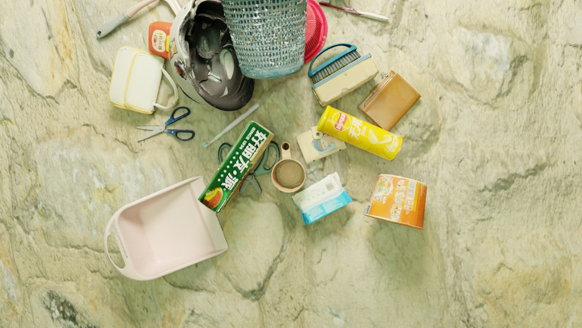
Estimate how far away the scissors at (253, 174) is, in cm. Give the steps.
Edge pixels: (217, 157), (280, 157)
Real size parallel to the image plane ≈ 16.8 cm
Apparent size = 280 − 217 = 63 px
Focal length ≈ 420 px
Distance from the camera = focal length × real size ÷ apparent size = 420 × 16.8 ÷ 63 = 112.0 cm
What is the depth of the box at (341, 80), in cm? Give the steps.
Edge pixels: (316, 97), (375, 63)
Real size parallel to the image plane ≈ 17.3 cm
Apparent size = √((375 − 316)² + (97 − 63)²) = 68 px
Distance from the camera = focal length × real size ÷ apparent size = 420 × 17.3 ÷ 68 = 106.9 cm
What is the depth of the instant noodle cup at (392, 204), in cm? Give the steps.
Edge pixels: (372, 193), (425, 206)
Real size parallel to the image plane ≈ 13.6 cm
Apparent size = √((425 − 372)² + (206 − 193)²) = 55 px
Distance from the camera = focal length × real size ÷ apparent size = 420 × 13.6 ÷ 55 = 103.9 cm
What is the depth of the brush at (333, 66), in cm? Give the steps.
Edge pixels: (308, 74), (356, 46)
Real size parallel to the image plane ≈ 14.4 cm
Apparent size = √((356 − 308)² + (74 − 46)²) = 56 px
Distance from the camera = focal length × real size ÷ apparent size = 420 × 14.4 ÷ 56 = 108.0 cm
